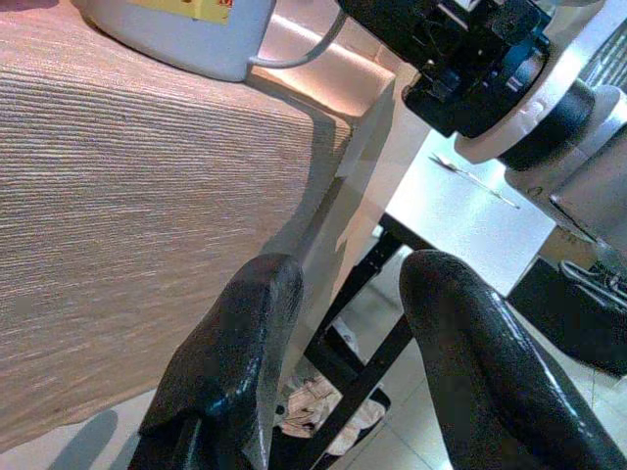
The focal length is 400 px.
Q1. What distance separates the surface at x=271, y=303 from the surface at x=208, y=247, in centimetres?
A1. Approx. 11.5 cm

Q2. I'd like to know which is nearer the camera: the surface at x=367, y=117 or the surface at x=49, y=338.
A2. The surface at x=49, y=338

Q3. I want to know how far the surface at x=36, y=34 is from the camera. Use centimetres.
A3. Approx. 12.6 cm

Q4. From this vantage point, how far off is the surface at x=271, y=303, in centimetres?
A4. Approx. 7.4 cm

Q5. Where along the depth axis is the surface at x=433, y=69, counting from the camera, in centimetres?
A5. Approx. 16.0 cm

